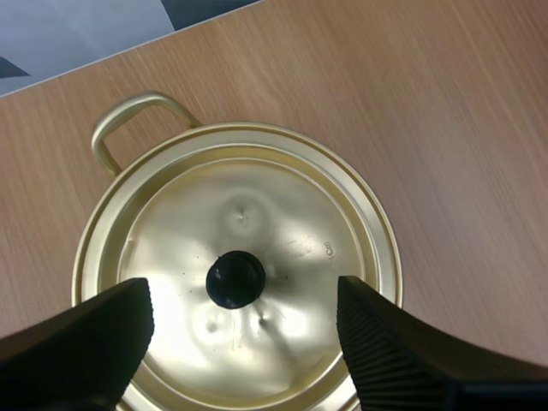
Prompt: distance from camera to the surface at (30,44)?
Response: 25.1 cm

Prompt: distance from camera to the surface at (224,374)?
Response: 18.6 cm

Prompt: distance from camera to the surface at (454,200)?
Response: 28.2 cm

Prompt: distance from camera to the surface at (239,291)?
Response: 17.5 cm

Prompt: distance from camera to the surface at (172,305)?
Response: 18.9 cm

